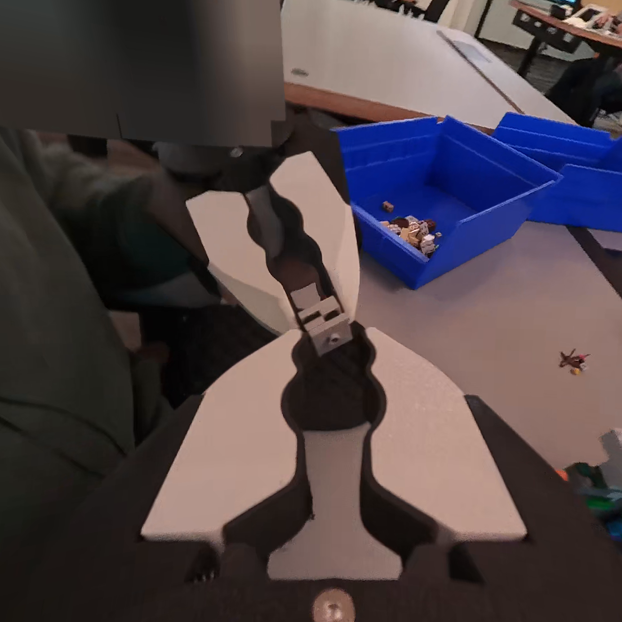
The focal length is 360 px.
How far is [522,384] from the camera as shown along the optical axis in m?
0.362

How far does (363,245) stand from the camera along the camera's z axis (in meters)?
0.475

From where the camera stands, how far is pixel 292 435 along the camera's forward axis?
0.080 m

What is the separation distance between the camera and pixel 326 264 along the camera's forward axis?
0.503ft

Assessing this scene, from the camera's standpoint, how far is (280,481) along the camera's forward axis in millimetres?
68

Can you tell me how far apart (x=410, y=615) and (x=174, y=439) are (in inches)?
2.31

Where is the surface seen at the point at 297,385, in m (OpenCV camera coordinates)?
(-0.004, 0.021, 0.099)

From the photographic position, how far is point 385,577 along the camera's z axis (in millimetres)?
218

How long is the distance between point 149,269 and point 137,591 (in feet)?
1.020

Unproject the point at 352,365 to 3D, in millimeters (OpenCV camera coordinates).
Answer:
(38, 50, 320)

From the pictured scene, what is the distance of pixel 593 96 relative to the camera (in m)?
2.974

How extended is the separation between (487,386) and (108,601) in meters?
0.369

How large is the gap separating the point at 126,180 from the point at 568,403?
46.5 centimetres

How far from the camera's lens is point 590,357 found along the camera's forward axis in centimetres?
40.9

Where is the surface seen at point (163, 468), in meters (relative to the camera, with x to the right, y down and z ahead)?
(-0.030, 0.033, 0.073)

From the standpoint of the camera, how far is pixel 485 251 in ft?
1.777

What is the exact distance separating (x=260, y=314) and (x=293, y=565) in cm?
17.5

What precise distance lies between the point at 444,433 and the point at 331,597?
0.144 ft
